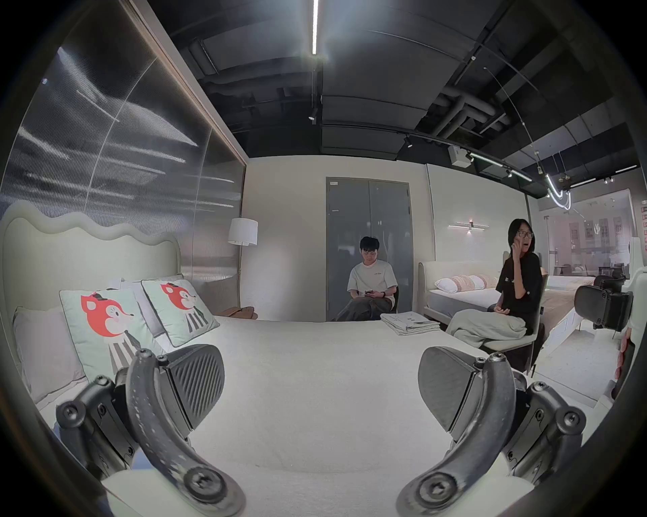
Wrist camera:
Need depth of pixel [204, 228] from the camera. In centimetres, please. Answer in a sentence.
Measured from the camera, pixel [204, 228] is 185.6 cm away.

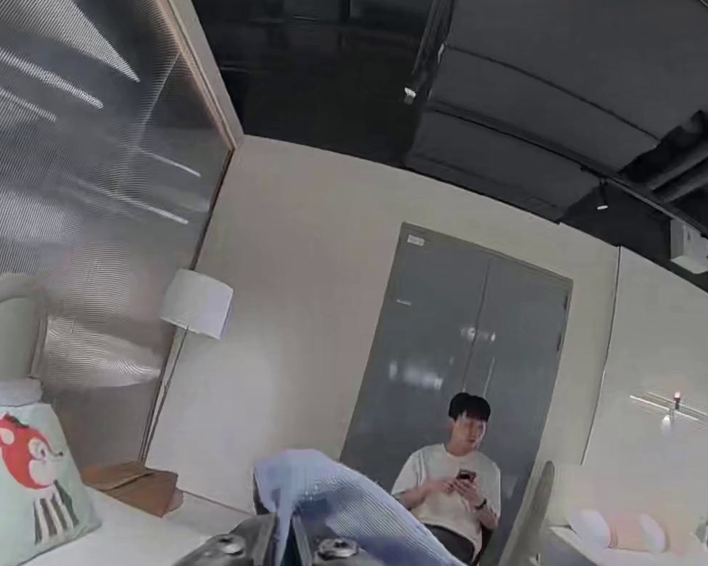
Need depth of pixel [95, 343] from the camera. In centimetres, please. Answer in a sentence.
Measured from the camera, pixel [95, 343] is 167.7 cm away.

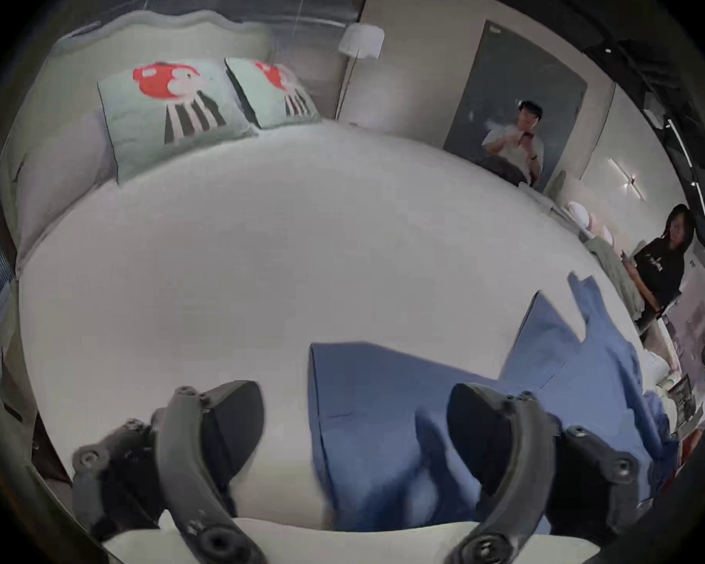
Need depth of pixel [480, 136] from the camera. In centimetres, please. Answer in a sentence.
Measured from the camera, pixel [480, 136] is 190.9 cm away.

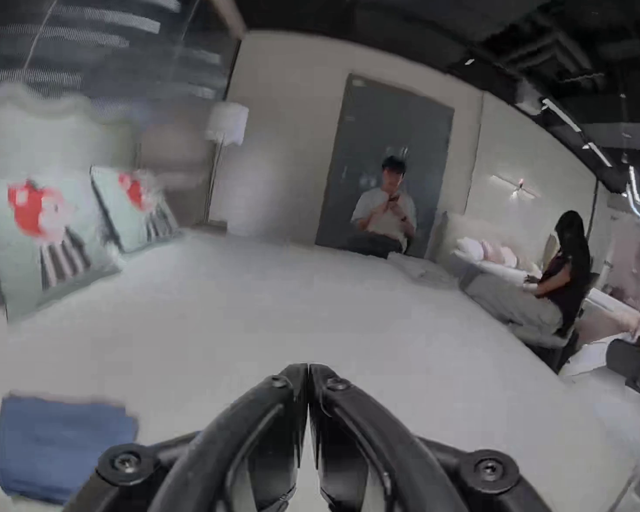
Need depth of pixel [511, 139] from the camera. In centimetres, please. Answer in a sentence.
Measured from the camera, pixel [511, 139] is 263.6 cm away.

